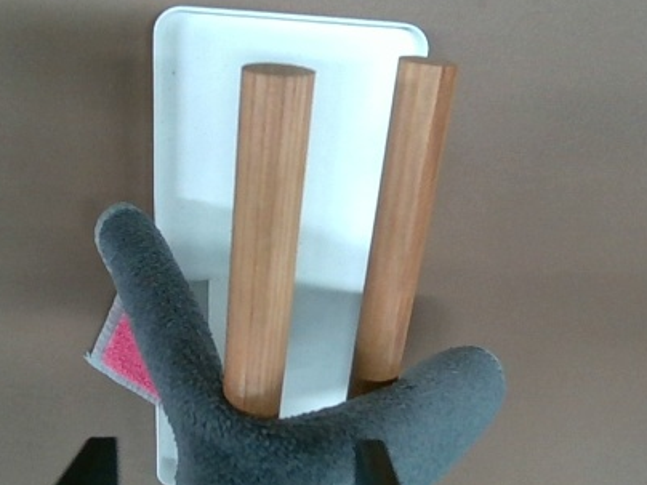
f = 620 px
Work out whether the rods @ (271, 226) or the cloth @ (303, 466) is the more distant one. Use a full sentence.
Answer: In this photo, of the rods @ (271, 226) and the cloth @ (303, 466), the more distant one is the cloth.
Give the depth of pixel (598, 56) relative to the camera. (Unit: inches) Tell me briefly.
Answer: Pixel (598, 56) lies at roughly 10.4 inches from the camera.
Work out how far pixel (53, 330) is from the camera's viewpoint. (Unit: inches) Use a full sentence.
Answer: In this image, the depth of pixel (53, 330) is roughly 11.0 inches.
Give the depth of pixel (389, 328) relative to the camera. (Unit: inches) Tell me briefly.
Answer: Pixel (389, 328) lies at roughly 7.1 inches from the camera.
